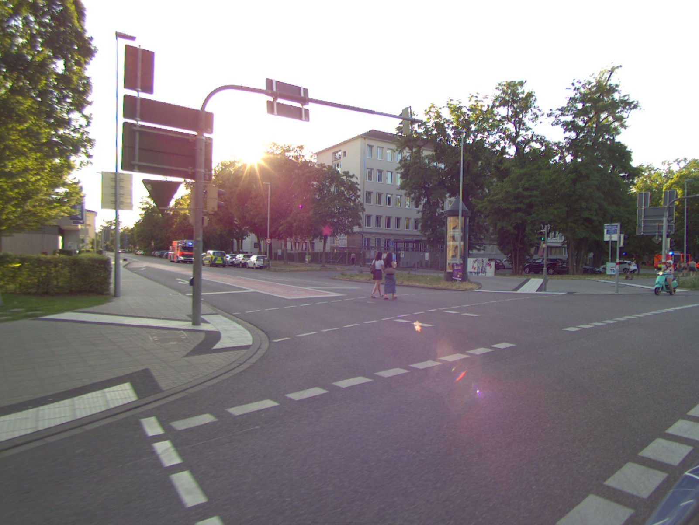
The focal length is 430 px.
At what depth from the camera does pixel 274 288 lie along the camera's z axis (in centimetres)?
1940

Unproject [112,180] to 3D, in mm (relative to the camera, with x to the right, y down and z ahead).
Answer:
(-8072, -2707, 14761)

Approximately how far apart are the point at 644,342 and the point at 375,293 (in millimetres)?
10637

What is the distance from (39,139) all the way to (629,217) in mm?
41450

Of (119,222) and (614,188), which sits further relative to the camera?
(614,188)

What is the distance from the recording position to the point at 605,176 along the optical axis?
35.5 m

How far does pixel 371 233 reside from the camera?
204 feet

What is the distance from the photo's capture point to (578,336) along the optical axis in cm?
825

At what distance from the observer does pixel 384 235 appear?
63.4 metres

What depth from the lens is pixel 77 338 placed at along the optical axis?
24.7ft

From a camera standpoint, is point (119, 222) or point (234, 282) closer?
point (119, 222)

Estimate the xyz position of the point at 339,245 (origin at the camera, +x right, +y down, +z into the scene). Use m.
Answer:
(-1.47, -2.38, 63.19)

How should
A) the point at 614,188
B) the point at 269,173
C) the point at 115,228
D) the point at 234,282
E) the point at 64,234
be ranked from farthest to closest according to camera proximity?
the point at 64,234 → the point at 269,173 → the point at 614,188 → the point at 234,282 → the point at 115,228

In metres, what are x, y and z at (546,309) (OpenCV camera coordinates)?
(5.80, 1.31, 12.77)

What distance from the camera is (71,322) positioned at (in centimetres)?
909

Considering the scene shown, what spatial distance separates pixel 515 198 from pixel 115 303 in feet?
109

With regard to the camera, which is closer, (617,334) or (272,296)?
(617,334)

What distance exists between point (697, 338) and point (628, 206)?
3355cm

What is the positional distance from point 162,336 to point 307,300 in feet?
22.7

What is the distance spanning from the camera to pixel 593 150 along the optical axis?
115 ft

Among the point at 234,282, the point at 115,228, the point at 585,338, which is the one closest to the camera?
the point at 585,338

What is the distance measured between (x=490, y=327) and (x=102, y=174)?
13230 millimetres

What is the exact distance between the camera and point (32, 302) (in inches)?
458
